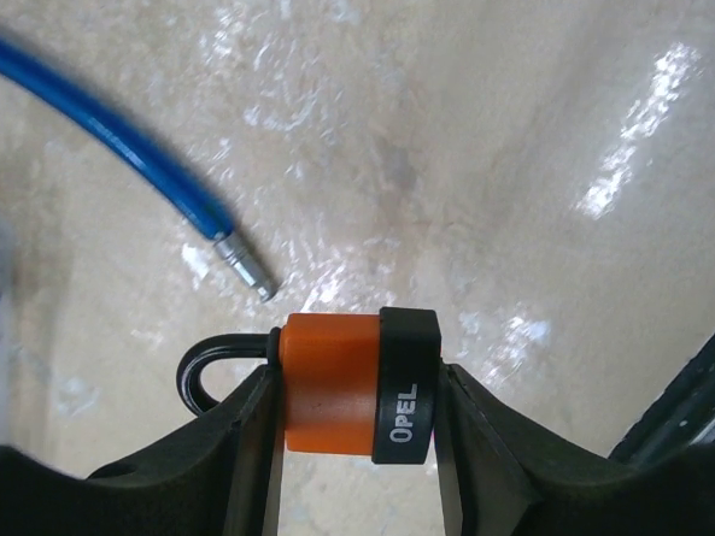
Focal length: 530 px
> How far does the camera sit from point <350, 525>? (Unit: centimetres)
27.6 cm
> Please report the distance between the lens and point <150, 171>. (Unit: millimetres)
207 mm
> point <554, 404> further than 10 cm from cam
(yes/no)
yes
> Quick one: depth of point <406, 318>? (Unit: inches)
5.5 in
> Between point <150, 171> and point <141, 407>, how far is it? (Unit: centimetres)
12.8 cm
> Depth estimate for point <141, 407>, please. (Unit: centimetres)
26.8 cm
